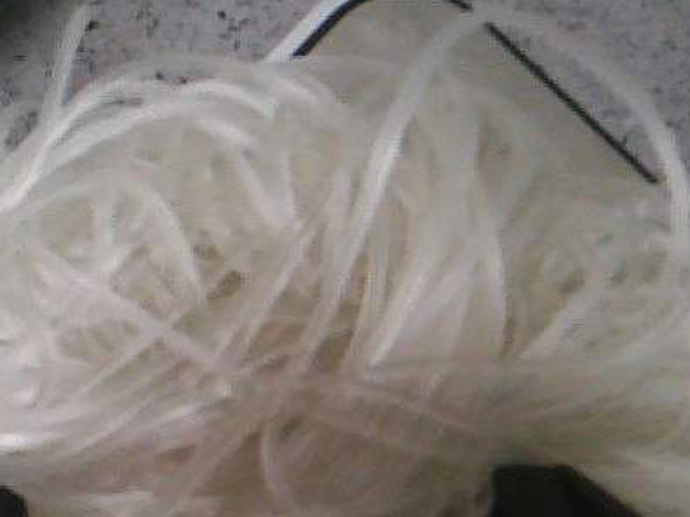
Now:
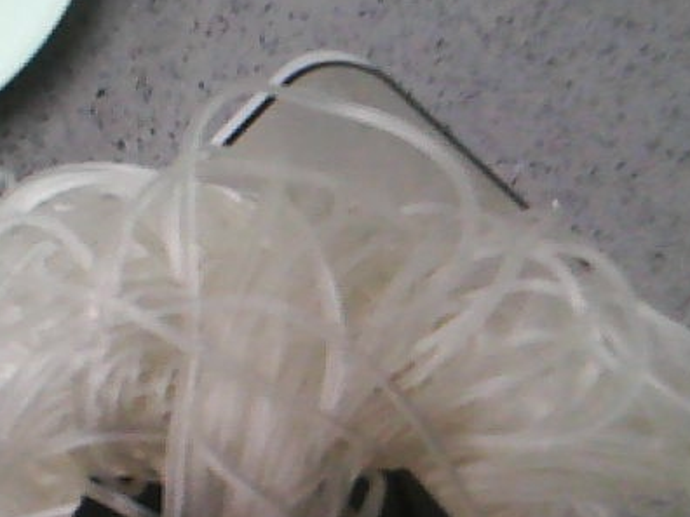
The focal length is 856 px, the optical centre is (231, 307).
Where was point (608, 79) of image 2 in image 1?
out of view
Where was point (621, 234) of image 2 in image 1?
out of view
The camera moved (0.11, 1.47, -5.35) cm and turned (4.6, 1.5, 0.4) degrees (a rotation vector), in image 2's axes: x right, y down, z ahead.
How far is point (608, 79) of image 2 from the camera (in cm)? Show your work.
In image 1: out of view, so can't triangulate
Depth by eye ≈ 27.6 cm
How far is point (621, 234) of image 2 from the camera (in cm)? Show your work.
In image 1: out of view, so can't triangulate
Depth by eye ≈ 26.7 cm
